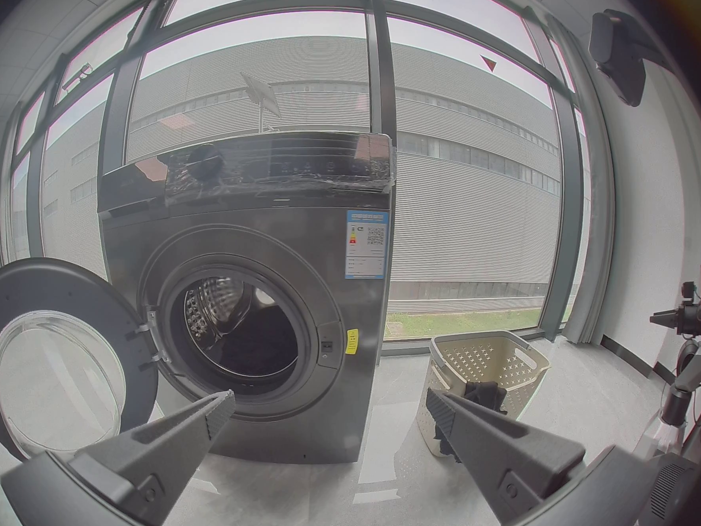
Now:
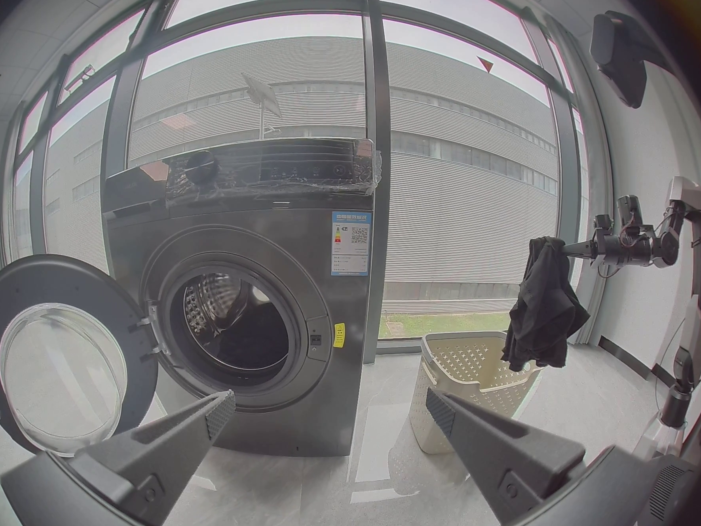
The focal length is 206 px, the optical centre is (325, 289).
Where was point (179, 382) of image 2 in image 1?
[181, 391]
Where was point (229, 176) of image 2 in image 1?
[235, 171]
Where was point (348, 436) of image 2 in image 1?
[356, 442]
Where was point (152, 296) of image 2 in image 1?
[151, 301]
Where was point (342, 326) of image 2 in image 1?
[355, 332]
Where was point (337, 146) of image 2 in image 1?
[352, 140]
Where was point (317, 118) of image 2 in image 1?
[320, 116]
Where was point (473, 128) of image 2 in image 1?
[476, 128]
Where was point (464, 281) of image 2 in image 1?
[467, 282]
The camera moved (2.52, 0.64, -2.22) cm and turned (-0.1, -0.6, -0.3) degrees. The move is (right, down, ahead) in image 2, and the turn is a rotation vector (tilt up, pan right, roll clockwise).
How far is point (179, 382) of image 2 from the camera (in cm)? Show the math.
In image 1: (181, 391)
Lens distortion: too large to triangulate
Depth by eye ≈ 45.1 cm
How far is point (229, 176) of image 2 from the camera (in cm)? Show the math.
In image 1: (235, 171)
Lens distortion: too large to triangulate
Depth by eye ≈ 30.1 cm
